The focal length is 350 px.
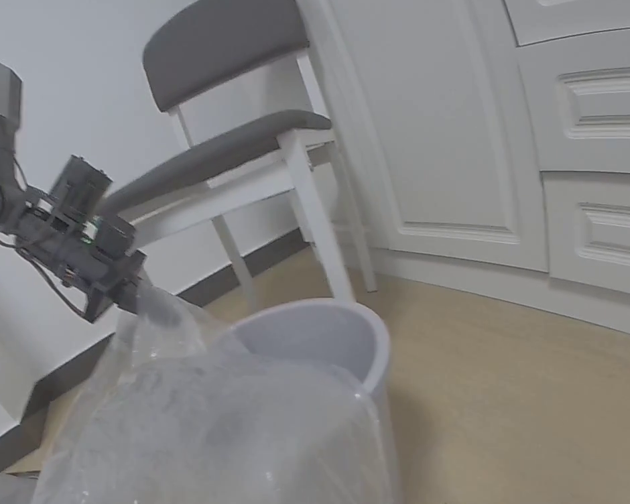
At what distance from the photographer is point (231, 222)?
50.84 inches

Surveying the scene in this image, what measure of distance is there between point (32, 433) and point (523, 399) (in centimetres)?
115.7

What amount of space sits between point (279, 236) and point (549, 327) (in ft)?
3.342

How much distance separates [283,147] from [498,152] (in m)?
0.357

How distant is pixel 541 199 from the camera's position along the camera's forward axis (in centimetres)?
52.3

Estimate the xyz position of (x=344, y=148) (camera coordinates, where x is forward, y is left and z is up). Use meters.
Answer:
(0.852, -0.072, 0.249)

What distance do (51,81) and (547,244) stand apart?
4.392 feet

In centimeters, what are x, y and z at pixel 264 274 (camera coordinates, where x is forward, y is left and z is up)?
(131.4, 18.9, -8.2)

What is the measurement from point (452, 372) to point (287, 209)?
0.994m

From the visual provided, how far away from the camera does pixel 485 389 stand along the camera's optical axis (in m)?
0.475

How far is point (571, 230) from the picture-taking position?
0.498 m

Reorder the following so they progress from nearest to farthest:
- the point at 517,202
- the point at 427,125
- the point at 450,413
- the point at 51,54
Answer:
1. the point at 450,413
2. the point at 517,202
3. the point at 427,125
4. the point at 51,54

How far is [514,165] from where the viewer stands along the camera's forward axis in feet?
1.775

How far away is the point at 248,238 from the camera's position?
132.9 centimetres

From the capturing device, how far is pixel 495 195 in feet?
1.950

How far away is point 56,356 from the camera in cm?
93.8

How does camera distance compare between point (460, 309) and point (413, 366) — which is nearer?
point (413, 366)

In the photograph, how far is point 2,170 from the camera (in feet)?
0.974

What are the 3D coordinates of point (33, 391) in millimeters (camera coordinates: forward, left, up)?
(832, 904, -399)

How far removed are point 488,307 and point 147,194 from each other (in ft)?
2.128

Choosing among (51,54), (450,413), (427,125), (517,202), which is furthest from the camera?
(51,54)

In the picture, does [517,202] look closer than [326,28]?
Yes

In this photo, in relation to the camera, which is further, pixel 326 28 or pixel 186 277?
pixel 186 277
